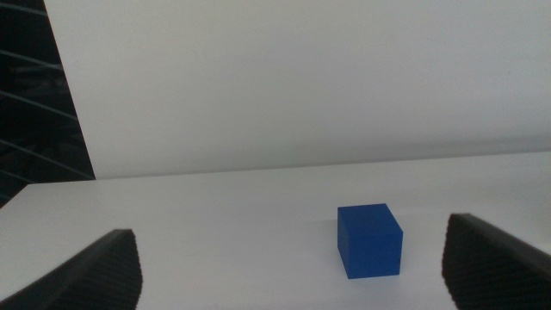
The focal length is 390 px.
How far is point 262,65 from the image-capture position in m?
0.573

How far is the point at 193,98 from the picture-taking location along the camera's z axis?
59.0 centimetres

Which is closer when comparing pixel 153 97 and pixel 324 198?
pixel 324 198

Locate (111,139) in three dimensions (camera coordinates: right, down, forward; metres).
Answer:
(-0.263, -0.027, 0.611)

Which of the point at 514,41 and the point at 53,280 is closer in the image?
the point at 53,280

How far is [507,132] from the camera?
63.8 cm

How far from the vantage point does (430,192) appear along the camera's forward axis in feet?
1.676

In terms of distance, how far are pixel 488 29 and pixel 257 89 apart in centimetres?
34.6

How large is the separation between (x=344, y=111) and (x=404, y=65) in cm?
11.0

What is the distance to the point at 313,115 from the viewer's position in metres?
0.611

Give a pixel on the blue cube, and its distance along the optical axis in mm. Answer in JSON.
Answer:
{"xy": [369, 239], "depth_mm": 356}

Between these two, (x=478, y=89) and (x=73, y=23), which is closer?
(x=73, y=23)

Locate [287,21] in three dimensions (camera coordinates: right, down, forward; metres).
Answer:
(0.010, -0.190, 0.549)

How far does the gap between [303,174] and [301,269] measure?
8.03 inches

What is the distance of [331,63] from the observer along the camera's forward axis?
1.891 feet

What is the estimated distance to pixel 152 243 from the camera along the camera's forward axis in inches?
17.48

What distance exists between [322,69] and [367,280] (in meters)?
0.323

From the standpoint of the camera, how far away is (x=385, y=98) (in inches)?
23.79
